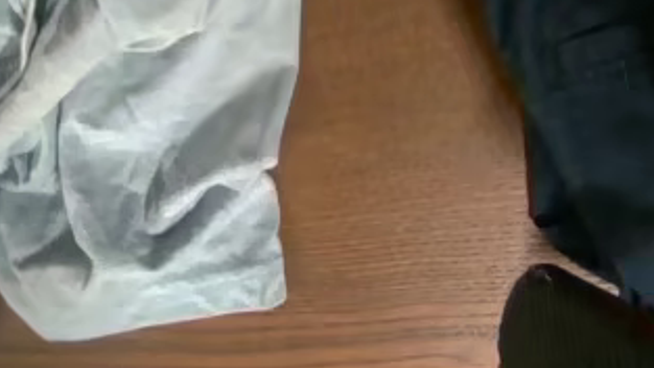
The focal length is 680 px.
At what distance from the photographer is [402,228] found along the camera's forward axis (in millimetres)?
297

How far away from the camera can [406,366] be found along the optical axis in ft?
1.031

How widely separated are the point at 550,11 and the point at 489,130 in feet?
0.202

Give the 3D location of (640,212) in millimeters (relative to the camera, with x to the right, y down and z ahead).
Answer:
(94, 8, 235)

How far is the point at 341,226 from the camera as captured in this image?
29.8 centimetres

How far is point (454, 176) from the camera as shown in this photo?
11.40 inches

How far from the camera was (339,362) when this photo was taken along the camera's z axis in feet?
1.035

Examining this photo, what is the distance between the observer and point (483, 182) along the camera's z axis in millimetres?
290

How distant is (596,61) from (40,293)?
231 millimetres

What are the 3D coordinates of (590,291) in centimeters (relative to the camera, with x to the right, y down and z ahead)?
(3.2, 1.3, 9.4)

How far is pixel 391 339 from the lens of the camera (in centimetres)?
31.1

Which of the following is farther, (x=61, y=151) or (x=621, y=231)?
(x=61, y=151)

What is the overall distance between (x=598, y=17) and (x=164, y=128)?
0.537 feet

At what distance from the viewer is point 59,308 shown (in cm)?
28.4

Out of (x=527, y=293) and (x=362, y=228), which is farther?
(x=362, y=228)

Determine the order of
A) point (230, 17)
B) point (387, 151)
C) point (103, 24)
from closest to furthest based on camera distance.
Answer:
point (103, 24)
point (230, 17)
point (387, 151)

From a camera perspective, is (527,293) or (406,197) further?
(406,197)

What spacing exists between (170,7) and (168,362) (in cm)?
17.2

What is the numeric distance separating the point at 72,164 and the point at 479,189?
0.168 metres

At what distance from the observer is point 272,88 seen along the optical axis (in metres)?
0.278

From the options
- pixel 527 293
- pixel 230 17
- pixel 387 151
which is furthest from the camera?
pixel 387 151

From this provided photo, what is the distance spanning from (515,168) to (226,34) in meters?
0.126

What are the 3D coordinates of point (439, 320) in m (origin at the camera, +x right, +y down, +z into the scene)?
(0.045, 0.057, 0.308)
